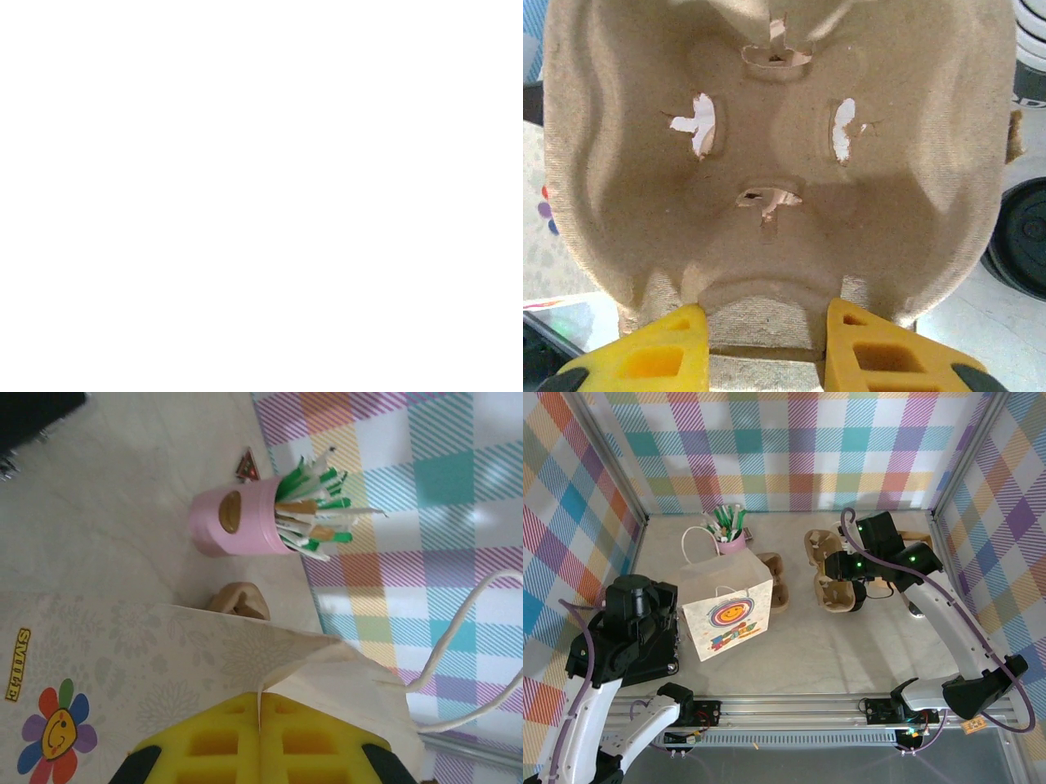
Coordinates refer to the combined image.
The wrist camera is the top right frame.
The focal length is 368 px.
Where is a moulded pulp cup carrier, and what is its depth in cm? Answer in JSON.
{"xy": [774, 132], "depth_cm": 12.0}
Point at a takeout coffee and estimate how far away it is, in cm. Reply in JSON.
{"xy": [1034, 239], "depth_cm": 25.1}
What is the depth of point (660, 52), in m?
0.101
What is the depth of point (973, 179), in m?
0.082
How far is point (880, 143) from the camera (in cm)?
10.4
